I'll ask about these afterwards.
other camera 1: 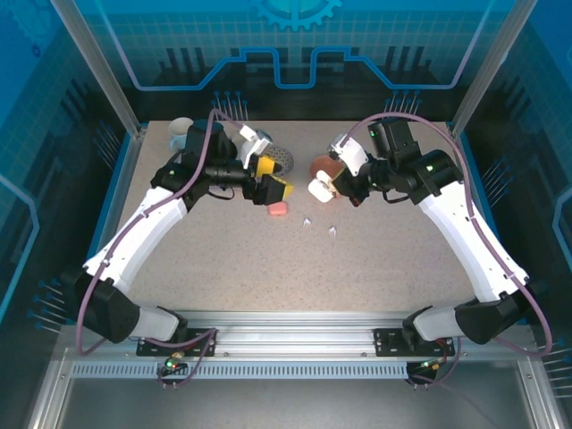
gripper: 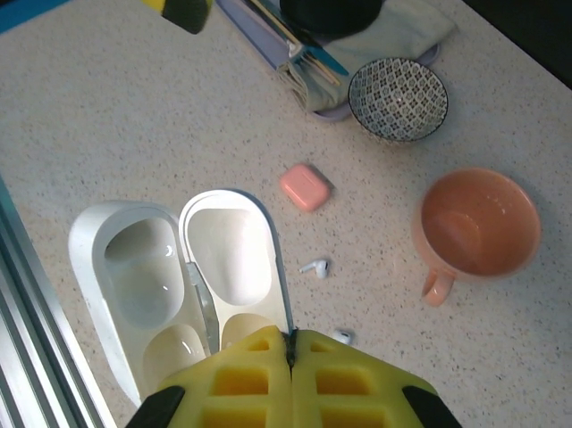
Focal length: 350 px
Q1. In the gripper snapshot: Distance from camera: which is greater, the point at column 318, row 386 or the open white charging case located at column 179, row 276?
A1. The open white charging case located at column 179, row 276.

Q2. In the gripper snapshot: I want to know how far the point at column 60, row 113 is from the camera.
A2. 0.490 meters.

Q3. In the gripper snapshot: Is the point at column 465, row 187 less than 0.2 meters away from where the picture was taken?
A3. No.

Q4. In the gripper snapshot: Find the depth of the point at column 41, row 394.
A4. 0.370 meters.

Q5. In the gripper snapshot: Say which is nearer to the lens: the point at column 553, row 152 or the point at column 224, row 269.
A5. The point at column 224, row 269.

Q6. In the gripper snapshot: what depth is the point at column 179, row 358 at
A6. 0.092 meters.

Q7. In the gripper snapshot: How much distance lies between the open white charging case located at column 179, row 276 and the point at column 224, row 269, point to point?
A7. 0.013 meters.

